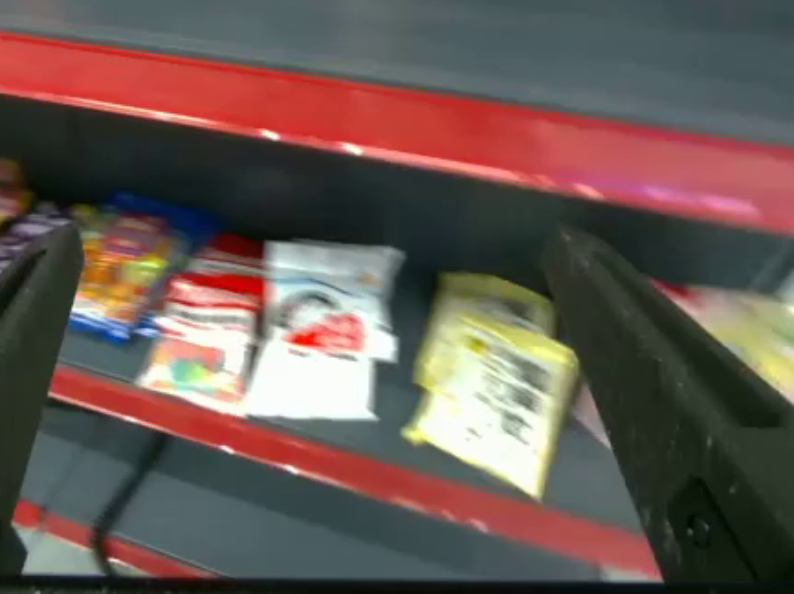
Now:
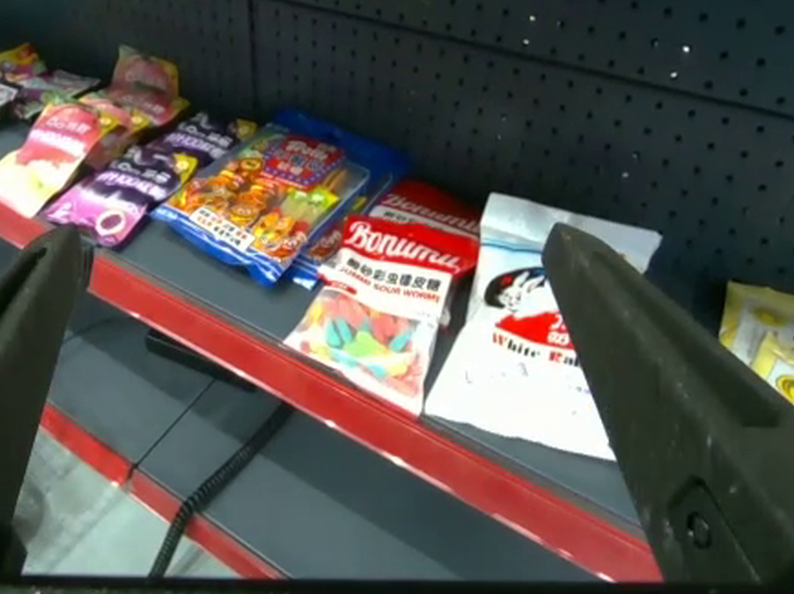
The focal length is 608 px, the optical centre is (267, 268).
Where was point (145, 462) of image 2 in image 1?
[53, 503]
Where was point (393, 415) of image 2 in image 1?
[225, 420]
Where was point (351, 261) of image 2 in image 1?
[179, 312]
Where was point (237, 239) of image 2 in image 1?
[92, 310]
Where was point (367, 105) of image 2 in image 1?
[178, 180]
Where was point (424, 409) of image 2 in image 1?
[246, 411]
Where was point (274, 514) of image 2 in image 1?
[171, 517]
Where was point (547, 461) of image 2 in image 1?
[329, 428]
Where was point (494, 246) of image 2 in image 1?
[279, 281]
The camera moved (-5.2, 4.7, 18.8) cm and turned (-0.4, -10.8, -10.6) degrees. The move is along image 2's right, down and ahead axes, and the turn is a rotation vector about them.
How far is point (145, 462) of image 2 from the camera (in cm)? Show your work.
Same point in image 1: (53, 503)
Lens distortion: small
Corrected for the turn = (53, 503) rotated by (0.4, 10.8, 10.6) degrees = (139, 455)
Parallax in y = 455 − 462 = -7 px, too small to triangulate
Estimated depth ≈ 91.6 cm
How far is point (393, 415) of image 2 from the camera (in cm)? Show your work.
Same point in image 1: (225, 420)
Lens distortion: small
Corrected for the turn = (225, 420) rotated by (0.4, 10.8, 10.6) degrees = (312, 416)
Parallax in x = 312 − 393 = -81 px
Pixels from centre = 312 − 267 = 45 px
Depth = (focal length × move right − pixels from centre × move ahead) ÷ parallax = (608 × (-5.2) − 45 × 18.8) ÷ (-81) = (-3161.6 − 846) ÷ (-81) = -4007.6 ÷ (-81) = 49.5 cm
